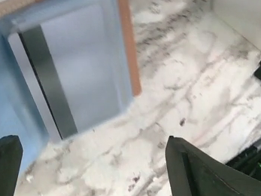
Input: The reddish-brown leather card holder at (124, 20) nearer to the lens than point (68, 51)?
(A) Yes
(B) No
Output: (B)
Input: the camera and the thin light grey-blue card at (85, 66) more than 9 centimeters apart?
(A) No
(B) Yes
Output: (B)
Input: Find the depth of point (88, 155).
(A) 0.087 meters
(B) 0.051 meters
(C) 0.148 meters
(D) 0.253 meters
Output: (D)
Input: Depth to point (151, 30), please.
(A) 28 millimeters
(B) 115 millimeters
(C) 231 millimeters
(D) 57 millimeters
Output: (C)
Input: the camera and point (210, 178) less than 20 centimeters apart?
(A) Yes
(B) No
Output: (A)
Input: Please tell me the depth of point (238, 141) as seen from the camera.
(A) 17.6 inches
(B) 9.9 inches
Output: (A)
